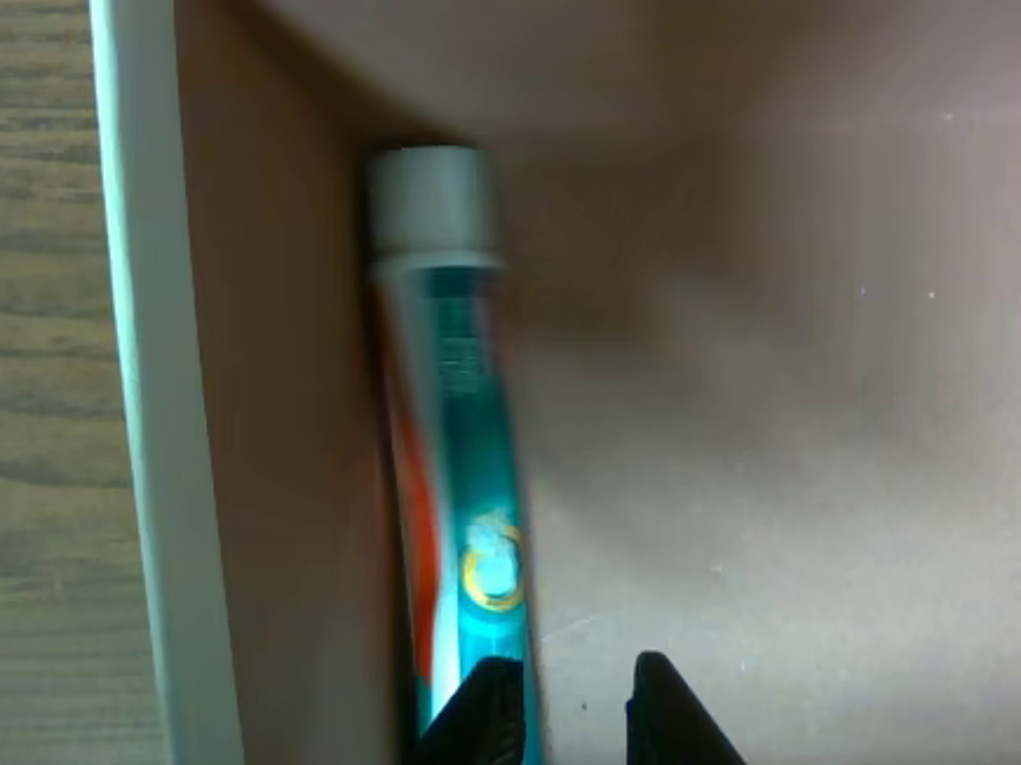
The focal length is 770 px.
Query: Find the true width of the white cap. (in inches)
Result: 0.8 inches
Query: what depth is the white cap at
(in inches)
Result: 5.4 inches
